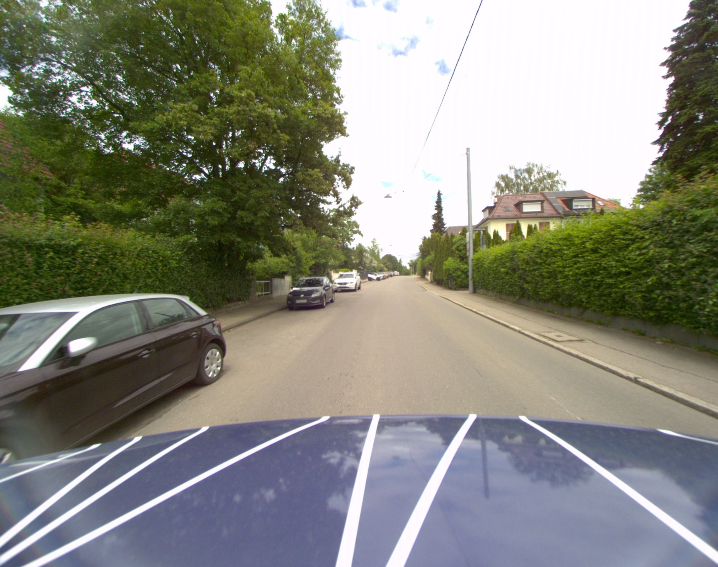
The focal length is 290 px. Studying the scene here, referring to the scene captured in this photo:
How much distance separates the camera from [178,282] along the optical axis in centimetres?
904

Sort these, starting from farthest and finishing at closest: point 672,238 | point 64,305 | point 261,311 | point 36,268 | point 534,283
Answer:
point 261,311 > point 534,283 > point 64,305 > point 36,268 > point 672,238

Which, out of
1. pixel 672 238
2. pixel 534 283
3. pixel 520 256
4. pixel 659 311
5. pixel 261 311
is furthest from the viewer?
pixel 261 311

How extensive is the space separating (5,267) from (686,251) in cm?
1127

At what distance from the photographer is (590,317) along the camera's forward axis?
710 centimetres

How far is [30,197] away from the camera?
669cm

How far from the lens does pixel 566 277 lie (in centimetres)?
763

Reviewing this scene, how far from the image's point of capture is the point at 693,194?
15.1 ft

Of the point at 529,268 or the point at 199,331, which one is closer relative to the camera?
the point at 199,331

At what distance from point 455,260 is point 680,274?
17.8 metres

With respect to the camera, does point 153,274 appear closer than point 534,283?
Yes

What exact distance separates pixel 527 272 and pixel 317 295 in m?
8.38

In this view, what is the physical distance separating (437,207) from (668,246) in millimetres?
50283

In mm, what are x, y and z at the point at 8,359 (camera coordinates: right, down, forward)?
(-3744, 809, 3366)

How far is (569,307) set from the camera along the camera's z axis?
7.85 metres

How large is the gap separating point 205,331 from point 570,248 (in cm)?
895

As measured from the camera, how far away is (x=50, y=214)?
7217 millimetres

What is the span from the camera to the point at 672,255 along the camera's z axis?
4711 mm

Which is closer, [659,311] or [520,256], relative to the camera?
[659,311]

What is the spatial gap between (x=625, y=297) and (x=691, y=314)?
4.37ft

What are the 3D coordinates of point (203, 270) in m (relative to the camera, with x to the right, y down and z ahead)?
(-5.24, -0.45, 10.13)

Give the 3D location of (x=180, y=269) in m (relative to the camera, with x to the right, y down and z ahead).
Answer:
(-5.37, -0.45, 9.07)

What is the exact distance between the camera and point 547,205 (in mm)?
34071
